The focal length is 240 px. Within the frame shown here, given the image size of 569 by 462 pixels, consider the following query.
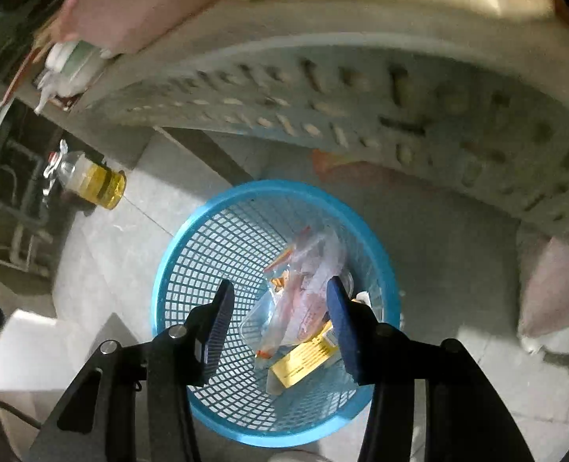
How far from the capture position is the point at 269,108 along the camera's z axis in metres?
0.093

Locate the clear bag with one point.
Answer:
[304,281]

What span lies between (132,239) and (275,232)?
0.594m

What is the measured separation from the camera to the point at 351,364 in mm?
71

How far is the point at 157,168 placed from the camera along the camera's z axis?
2.304ft

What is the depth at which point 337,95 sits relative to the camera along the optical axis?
6.6cm

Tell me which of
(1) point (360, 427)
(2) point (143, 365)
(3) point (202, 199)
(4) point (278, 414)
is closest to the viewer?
(2) point (143, 365)

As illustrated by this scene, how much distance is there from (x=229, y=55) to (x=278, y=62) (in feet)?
0.065

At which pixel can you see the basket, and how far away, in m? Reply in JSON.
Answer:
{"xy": [186, 241], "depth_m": 0.230}

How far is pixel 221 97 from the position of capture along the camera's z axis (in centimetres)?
10.0

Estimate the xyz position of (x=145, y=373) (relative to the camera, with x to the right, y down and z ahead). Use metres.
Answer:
(-0.045, 0.048, 0.060)

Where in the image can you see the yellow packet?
(304, 358)

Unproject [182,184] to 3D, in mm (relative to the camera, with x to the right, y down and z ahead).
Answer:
(-276, -126, 611)

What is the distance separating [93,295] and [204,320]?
3.020 feet

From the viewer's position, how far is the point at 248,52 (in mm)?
62

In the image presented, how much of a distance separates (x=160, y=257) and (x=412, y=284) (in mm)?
560

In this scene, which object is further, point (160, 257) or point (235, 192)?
point (160, 257)

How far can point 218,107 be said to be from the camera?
0.364ft

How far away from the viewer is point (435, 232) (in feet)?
1.072

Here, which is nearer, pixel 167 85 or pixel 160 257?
pixel 167 85
